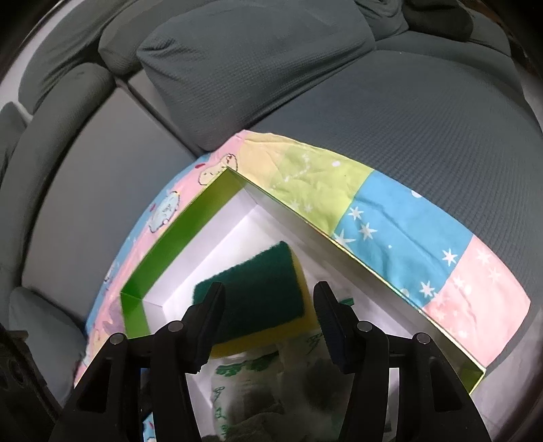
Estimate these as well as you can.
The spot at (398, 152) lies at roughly 210 millimetres from the camera.
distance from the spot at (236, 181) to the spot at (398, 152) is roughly 200 millimetres
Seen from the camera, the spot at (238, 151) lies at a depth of 361 millimetres.
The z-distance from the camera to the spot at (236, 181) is 222 millimetres.
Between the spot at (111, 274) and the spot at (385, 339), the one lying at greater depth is the spot at (111, 274).
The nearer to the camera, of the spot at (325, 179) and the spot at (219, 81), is the spot at (325, 179).
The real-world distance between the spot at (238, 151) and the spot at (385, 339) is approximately 366 millimetres.
